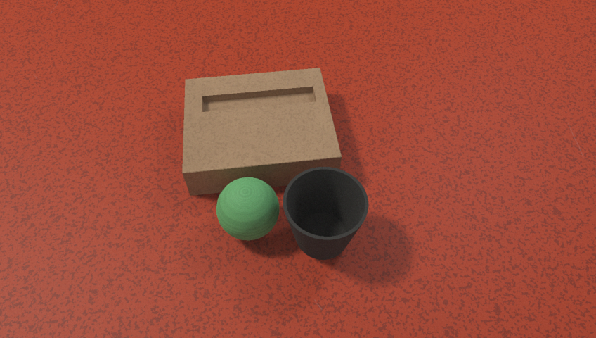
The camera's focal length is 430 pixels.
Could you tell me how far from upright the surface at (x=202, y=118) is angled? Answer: 90°
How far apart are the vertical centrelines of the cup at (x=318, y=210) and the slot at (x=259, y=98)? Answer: 6.1 inches
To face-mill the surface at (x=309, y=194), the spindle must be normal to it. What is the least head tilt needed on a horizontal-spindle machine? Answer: 10°
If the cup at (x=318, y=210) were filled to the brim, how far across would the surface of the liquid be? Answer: 2.6 inches
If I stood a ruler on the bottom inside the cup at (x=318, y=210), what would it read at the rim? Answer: 2.2 inches
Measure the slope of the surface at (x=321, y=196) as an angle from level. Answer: 80°
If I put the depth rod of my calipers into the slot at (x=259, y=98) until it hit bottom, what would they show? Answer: 0.4 inches
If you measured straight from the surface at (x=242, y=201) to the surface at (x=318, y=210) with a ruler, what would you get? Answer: 3.3 inches
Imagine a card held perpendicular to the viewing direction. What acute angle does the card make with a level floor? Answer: 36°
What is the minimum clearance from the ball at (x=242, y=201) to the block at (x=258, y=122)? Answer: 0.5 inches
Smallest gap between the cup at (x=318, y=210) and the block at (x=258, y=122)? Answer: 1.1 inches
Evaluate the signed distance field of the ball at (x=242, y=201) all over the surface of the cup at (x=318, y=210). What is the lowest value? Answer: 0.4 inches
